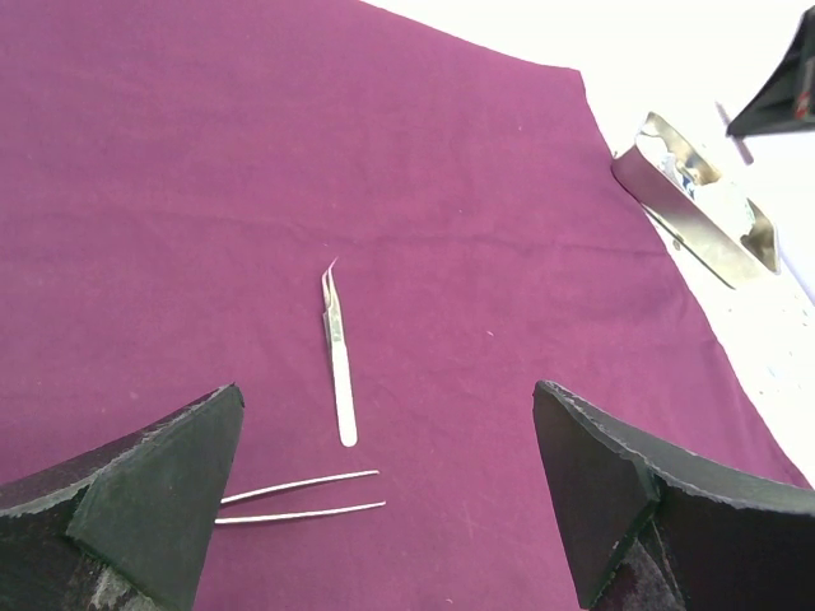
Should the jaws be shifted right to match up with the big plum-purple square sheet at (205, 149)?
No.

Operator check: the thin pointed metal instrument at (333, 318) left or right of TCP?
Left.

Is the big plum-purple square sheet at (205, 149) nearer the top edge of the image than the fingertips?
Yes.

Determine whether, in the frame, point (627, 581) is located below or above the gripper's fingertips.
Below.

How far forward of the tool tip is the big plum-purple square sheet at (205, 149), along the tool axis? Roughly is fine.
About 22 cm.

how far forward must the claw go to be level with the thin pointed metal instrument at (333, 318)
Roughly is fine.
About 12 cm.

